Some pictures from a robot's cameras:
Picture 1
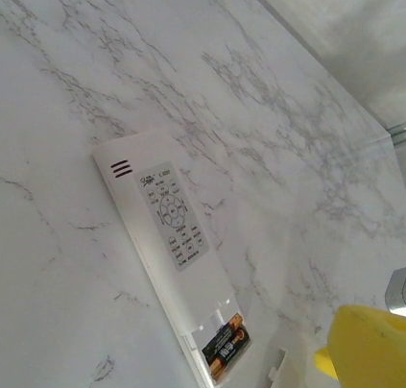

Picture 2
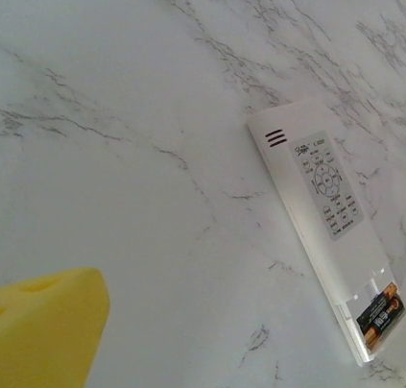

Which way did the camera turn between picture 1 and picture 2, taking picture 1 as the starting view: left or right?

left

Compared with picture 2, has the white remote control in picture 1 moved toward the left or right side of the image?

left

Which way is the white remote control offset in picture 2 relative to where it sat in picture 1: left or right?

right

